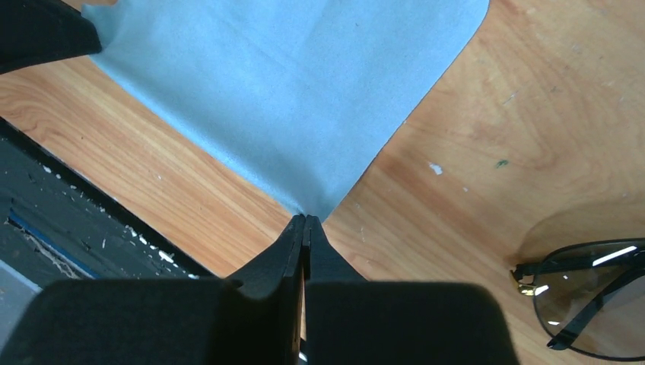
[request] What is the distance between the camera and the surface at (482, 166)?
[reply] 13.6cm
[request] I'm wondering how far the surface at (401, 84) is from the surface at (482, 166).
[reply] 4.8cm
[request] What distance is the surface at (103, 89) from the camera at?
[reply] 17.6cm
[request] How far back from the lens is the surface at (401, 84)?
[reply] 13.2cm
[request] Tell me the distance from the viewpoint to the surface at (514, 129).
[reply] 12.8cm
[request] the depth at the surface at (328, 194)?
[reply] 15.3cm
[request] What's the distance to the surface at (185, 194) from the camera position?
[reply] 18.8cm
[request] Determine the distance from the surface at (600, 312) to the surface at (328, 194).
[reply] 13.3cm
